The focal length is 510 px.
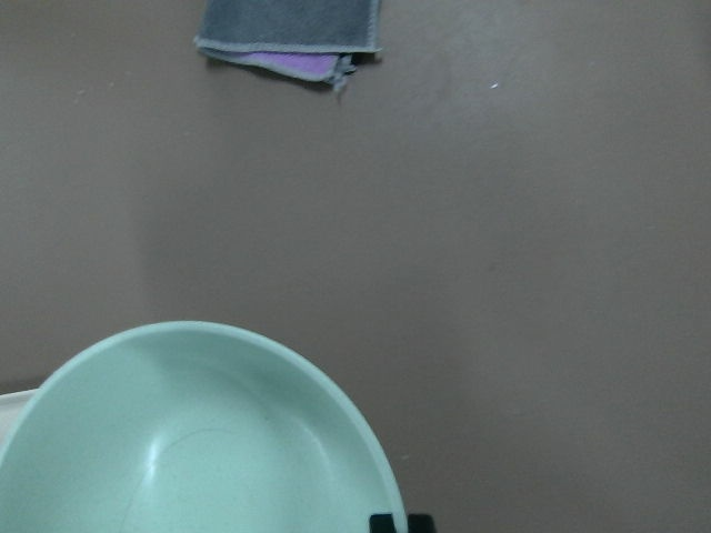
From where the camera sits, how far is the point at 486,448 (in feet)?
1.076

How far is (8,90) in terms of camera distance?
1.385 ft

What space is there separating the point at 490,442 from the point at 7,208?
41.0 centimetres

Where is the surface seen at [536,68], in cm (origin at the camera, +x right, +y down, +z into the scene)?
(11.8, -12.9, 33.7)

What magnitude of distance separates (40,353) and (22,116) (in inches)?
7.61

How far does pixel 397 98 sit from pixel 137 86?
20.4cm

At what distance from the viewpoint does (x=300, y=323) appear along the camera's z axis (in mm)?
358

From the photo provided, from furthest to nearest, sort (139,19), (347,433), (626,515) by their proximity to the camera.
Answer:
(139,19) → (626,515) → (347,433)

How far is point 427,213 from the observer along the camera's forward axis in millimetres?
345

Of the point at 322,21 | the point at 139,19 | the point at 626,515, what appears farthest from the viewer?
the point at 139,19

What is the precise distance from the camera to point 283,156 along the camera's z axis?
1.210 ft

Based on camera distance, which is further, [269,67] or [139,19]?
[139,19]

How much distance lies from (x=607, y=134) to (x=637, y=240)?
69 mm

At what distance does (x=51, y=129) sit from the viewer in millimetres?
411

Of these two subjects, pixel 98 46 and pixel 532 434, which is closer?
pixel 532 434

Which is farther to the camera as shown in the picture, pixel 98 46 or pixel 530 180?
pixel 98 46

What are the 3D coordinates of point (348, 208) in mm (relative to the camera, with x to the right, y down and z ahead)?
(-6, -39, 356)

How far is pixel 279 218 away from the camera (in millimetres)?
366

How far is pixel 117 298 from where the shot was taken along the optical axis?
0.389 metres

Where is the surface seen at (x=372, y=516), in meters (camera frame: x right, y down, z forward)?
(0.005, 0.086, 0.174)

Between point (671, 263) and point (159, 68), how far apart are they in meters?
0.384

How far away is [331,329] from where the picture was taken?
0.353 meters

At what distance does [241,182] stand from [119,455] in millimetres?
214
